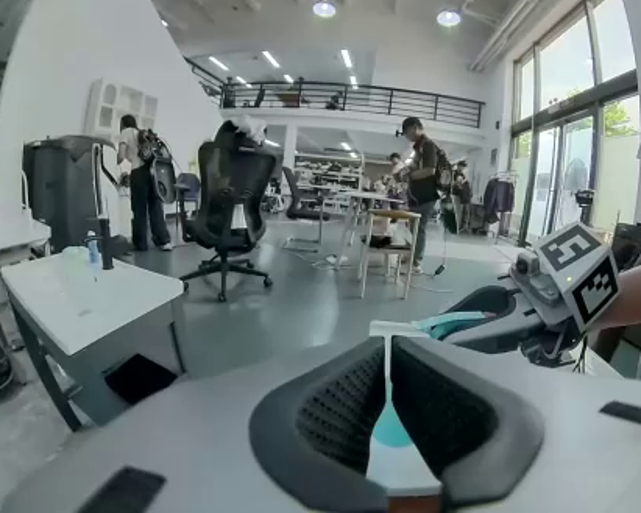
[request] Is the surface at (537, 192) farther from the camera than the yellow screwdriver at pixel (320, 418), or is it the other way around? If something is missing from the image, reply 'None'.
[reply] None
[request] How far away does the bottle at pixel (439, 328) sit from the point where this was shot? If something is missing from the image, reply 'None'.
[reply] 0.7 ft.
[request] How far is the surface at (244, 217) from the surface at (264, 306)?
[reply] 2.0 ft.
